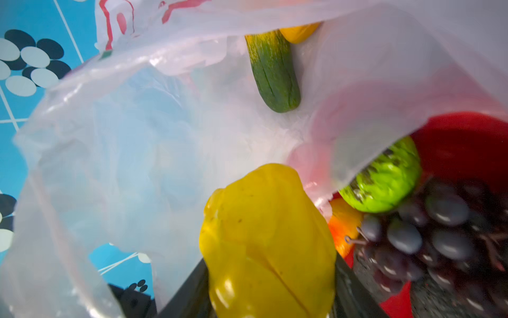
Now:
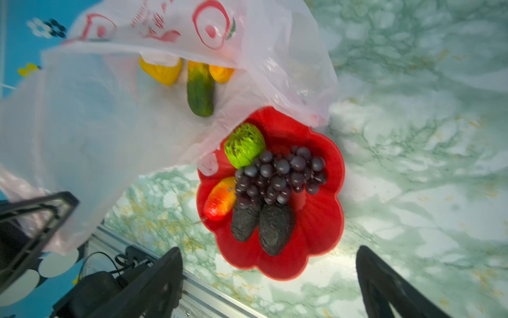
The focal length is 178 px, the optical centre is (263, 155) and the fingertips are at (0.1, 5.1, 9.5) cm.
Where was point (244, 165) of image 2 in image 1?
[381, 214]
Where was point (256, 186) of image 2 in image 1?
[420, 265]
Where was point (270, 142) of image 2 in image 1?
[424, 142]
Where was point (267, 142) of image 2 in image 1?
[422, 148]
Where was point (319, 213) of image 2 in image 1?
out of view
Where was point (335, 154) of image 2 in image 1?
out of view
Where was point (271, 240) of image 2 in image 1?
out of view
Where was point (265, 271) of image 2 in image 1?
out of view
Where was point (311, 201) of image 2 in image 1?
out of view
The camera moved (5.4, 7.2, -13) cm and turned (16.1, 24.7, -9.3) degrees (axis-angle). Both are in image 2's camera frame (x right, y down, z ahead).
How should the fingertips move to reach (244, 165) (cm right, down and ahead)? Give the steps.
In image 1: (381, 214)
Lens distortion: small
Corrected for the turn = (381, 214) rotated by (-16.1, -24.7, 9.3) degrees = (285, 274)
Disparity in y = 274 − 165 = 109 px
Pixels from centre = 274 − 155 = 119 px
Depth = (focal length × move down − pixels from centre × move ahead) ÷ disparity = (178 × 7.2 − 119 × (-13)) ÷ 109 = (1281.6 − (-1547)) ÷ 109 = 2828.6 ÷ 109 = 26.0 cm
Right of the camera ≈ -2.8 cm
Down from the camera ≈ 1.3 cm
Offset = (right, down, depth) − fingertips = (-2.8, 1.3, 26.0) − (0.1, 5.1, 9.5) = (-2.9, -3.8, 16.5) cm
Between the fingers? no
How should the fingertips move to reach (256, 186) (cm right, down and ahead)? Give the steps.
In image 1: (420, 265)
Lens distortion: small
Corrected for the turn = (420, 265) rotated by (-16.1, -24.7, 9.3) degrees = (315, 330)
Disparity in y = 330 − 186 = 144 px
Pixels from centre = 330 − 155 = 175 px
Depth = (focal length × move down − pixels from centre × move ahead) ÷ disparity = (178 × 7.2 − 175 × (-13)) ÷ 144 = (1281.6 − (-2275)) ÷ 144 = 3556.6 ÷ 144 = 24.7 cm
Right of the camera ≈ -1.0 cm
Down from the camera ≈ 4.0 cm
Offset = (right, down, depth) − fingertips = (-1.0, 4.0, 24.7) − (0.1, 5.1, 9.5) = (-1.1, -1.1, 15.2) cm
Between the fingers? no
